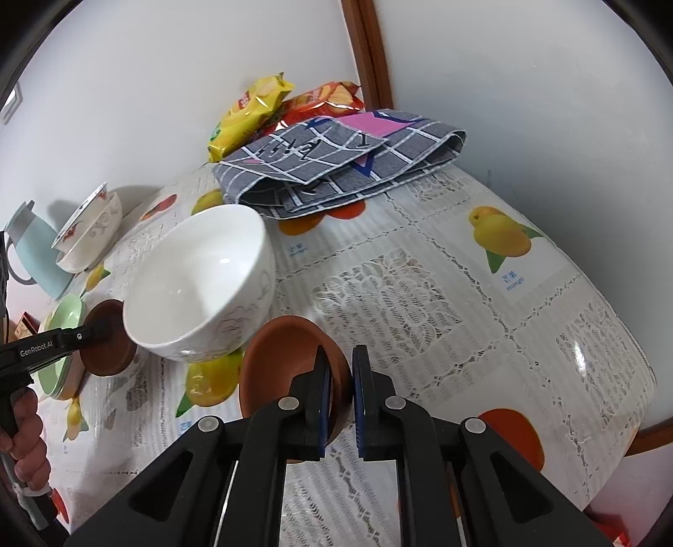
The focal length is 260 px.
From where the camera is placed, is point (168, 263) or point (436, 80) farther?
point (436, 80)

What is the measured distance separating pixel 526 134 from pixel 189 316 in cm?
43.5

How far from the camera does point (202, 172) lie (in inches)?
16.10

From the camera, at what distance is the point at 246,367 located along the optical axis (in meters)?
0.119

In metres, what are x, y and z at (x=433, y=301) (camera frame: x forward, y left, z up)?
(0.159, -0.059, -0.009)

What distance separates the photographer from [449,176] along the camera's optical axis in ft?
0.783

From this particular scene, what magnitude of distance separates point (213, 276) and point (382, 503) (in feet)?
0.659

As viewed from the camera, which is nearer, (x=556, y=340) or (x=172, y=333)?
(x=556, y=340)

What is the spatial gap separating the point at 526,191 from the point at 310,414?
1.284ft

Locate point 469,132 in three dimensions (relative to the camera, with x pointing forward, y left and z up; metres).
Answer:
(0.333, -0.209, 0.254)

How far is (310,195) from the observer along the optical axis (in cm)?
22.2

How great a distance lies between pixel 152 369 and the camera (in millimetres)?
172

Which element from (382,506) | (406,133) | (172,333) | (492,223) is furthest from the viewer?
(406,133)

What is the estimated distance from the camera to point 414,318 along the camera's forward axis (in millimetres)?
156

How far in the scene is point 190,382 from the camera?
15.9cm

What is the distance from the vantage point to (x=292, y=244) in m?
0.221

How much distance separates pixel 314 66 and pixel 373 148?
0.377 meters

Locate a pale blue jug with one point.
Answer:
[32,253]
